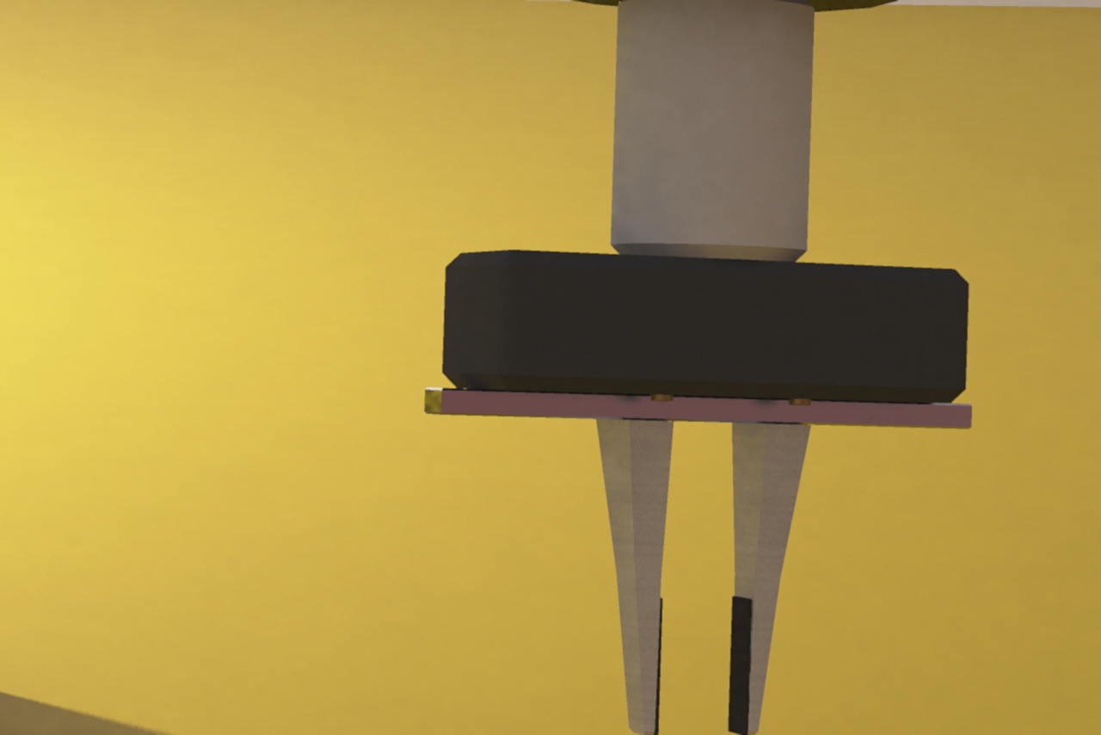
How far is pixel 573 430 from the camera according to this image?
2547 mm

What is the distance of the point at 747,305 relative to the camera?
0.826m

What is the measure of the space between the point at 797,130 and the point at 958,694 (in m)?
1.200

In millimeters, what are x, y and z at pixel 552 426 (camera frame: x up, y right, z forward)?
(-41, 2, 2558)

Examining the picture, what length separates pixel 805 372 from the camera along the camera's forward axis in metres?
0.831

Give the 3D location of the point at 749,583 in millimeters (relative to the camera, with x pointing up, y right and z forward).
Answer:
(-50, 46, 847)

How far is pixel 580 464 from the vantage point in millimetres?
2458

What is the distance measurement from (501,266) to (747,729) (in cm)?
12.6

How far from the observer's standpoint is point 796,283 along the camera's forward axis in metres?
0.830

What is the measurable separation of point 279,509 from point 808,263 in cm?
151.3

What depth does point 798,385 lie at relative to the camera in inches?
32.70

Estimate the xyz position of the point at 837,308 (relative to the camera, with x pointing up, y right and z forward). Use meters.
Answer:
(0.013, 0.065, 0.833)

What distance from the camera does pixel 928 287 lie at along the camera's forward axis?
841mm

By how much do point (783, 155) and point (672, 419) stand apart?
6.5 cm

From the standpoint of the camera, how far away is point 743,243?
2.704 feet

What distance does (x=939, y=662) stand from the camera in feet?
6.743

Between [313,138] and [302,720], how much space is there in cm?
181.5

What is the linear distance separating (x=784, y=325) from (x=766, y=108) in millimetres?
49
